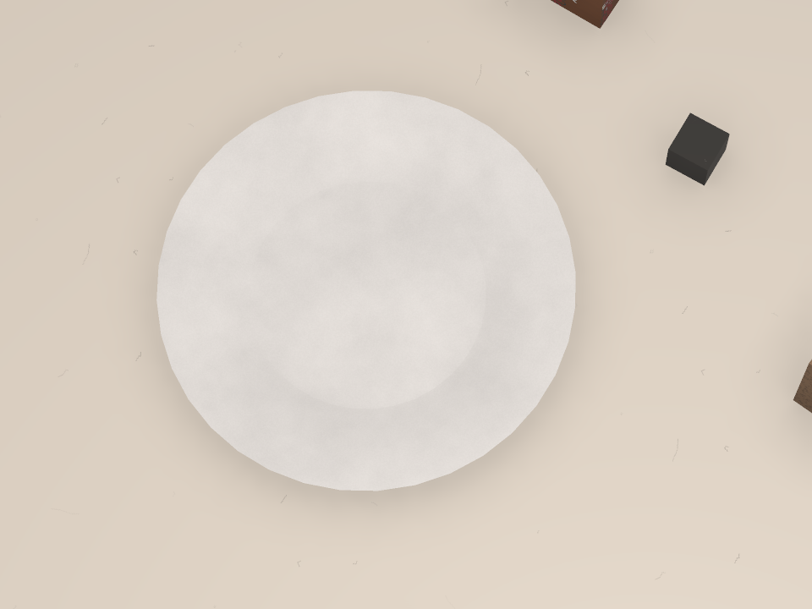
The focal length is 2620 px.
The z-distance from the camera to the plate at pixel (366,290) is 1.40 m.
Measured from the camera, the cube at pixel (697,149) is 1.40 m away.
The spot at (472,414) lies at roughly 1.37 m from the camera.
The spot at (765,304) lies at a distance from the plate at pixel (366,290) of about 0.21 m.
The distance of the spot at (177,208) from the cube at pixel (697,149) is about 0.28 m.
